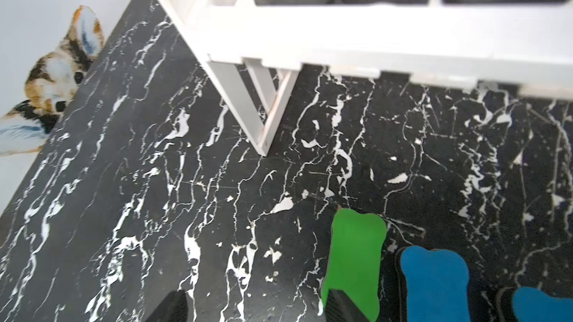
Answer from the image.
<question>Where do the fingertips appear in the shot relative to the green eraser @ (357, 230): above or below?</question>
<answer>Below.</answer>
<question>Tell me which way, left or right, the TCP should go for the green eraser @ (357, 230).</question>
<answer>Right.</answer>
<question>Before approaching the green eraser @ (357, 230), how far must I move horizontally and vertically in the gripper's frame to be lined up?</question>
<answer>Right: 0.07 m and down: 0.03 m.</answer>
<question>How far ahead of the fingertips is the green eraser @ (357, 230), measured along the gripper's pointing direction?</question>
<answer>0.08 m.</answer>
